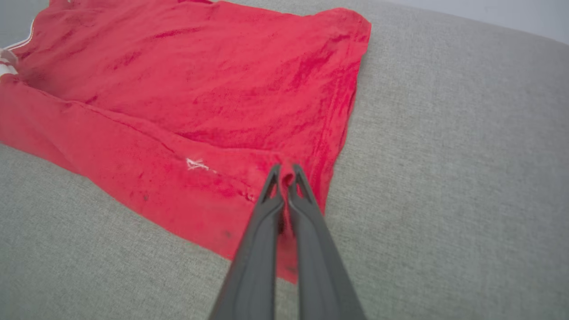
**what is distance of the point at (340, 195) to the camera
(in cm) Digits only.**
16.0

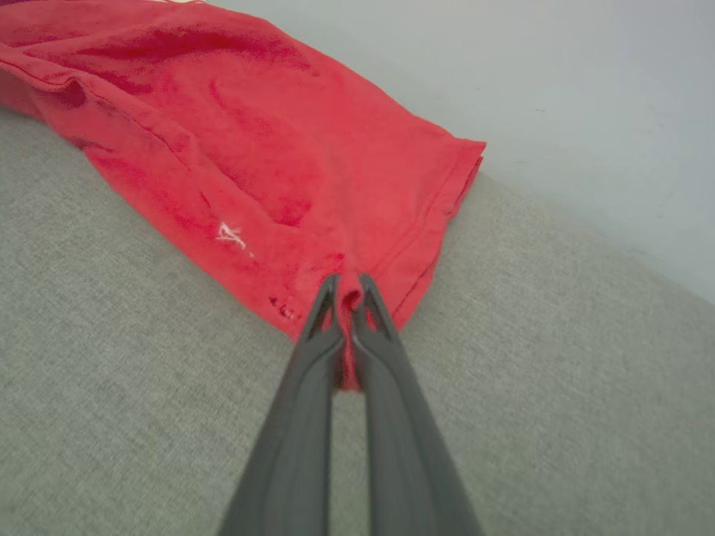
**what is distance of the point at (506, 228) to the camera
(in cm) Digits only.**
25.8

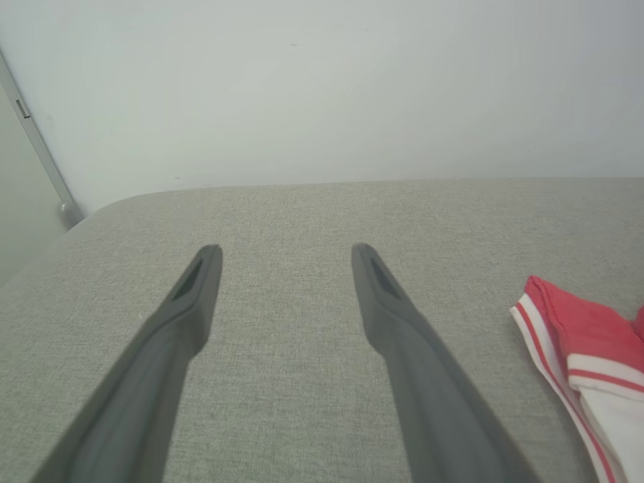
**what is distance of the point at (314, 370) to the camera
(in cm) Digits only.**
21.1

